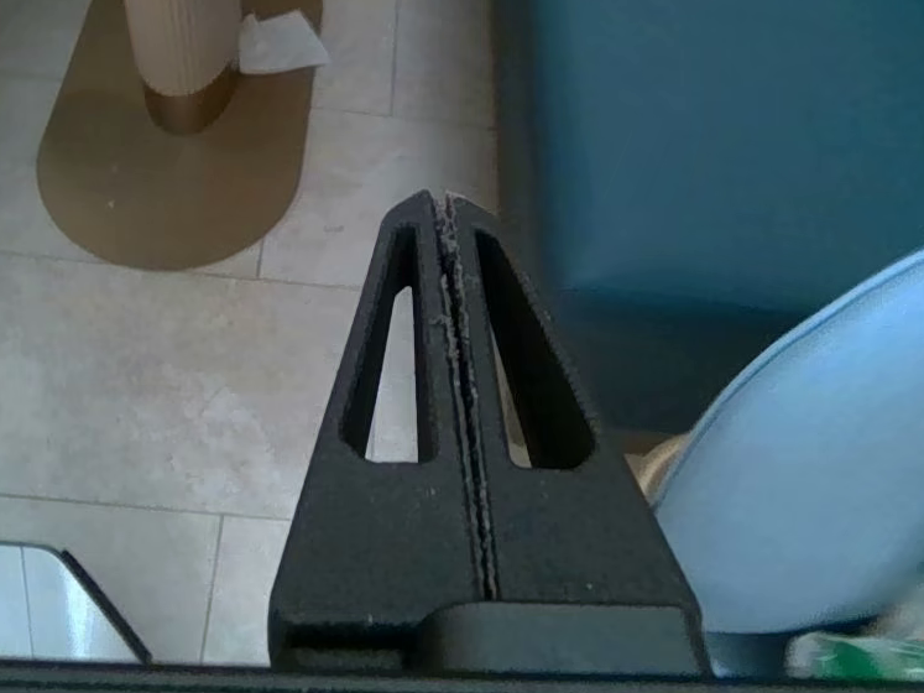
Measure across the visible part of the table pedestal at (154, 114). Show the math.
Actual size: about 38.2 cm
Endpoints: (57, 102), (306, 133)
Size in the image = sqrt((306 - 57)^2 + (133 - 102)^2) = 251 px
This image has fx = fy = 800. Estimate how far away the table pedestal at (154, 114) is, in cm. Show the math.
Depth = focal length * actual size / size in the image = 800 * 38.2 / 251 = 121.8 cm
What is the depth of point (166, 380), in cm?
100.8
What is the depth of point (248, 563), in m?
0.91
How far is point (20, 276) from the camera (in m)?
1.05
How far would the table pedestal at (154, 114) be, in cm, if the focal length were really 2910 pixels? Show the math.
Depth = focal length * actual size / size in the image = 2910 * 38.2 / 251 = 442.9 cm
